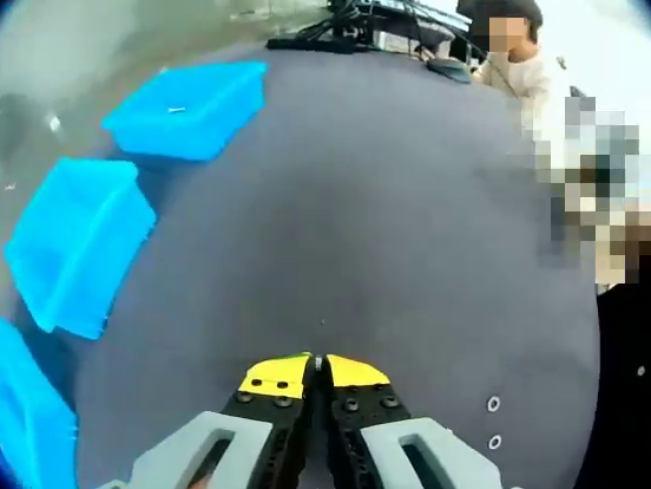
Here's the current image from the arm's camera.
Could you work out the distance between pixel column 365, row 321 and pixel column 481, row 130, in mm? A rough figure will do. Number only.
297
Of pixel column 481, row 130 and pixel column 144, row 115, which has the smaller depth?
pixel column 144, row 115
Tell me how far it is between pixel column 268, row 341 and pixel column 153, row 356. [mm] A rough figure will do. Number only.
73
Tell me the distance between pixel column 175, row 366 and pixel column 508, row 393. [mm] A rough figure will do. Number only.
204
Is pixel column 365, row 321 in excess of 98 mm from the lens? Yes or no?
yes
